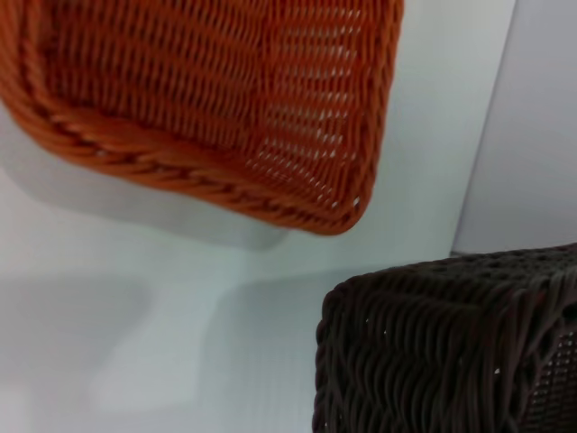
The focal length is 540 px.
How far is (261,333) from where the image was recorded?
39.1cm

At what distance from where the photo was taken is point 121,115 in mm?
282

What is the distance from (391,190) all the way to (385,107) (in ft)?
0.597

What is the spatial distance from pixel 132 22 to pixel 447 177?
0.387 m

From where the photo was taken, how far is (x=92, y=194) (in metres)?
0.294

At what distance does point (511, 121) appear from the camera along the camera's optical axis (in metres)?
0.618

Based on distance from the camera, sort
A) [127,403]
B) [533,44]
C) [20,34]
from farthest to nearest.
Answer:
1. [533,44]
2. [127,403]
3. [20,34]

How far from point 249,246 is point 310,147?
0.085 metres

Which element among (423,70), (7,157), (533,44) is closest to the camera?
(7,157)

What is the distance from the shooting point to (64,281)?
0.949 feet

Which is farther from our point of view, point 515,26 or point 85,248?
point 515,26

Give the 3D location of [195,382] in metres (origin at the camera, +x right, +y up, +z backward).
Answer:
(-0.064, -0.106, -0.354)

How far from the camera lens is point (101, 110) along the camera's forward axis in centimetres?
27.2

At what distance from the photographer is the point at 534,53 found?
62.2cm

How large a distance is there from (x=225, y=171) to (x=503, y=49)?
0.492m

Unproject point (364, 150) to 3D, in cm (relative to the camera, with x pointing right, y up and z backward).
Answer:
(4.1, 4.0, -31.9)

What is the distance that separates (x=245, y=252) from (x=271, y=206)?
112mm

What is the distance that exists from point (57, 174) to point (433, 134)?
37.2cm

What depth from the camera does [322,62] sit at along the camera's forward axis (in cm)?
33.9

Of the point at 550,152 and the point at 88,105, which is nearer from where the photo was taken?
the point at 88,105

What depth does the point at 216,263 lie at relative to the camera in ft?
1.170

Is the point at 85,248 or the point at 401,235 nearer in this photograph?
the point at 85,248

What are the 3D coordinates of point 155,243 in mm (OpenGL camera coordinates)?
(-82, -15, -324)
